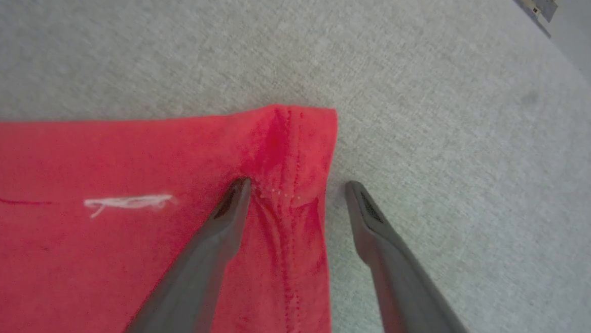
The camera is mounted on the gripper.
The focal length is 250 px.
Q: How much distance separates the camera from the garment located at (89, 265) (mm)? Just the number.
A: 84
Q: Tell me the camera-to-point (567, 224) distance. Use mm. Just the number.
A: 131
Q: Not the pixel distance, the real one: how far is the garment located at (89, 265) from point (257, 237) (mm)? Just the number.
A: 60
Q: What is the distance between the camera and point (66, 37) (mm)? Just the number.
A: 79
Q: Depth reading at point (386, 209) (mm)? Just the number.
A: 106
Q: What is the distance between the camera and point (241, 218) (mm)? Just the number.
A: 87
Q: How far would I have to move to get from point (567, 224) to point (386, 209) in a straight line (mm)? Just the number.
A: 110
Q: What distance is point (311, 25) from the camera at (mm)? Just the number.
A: 96
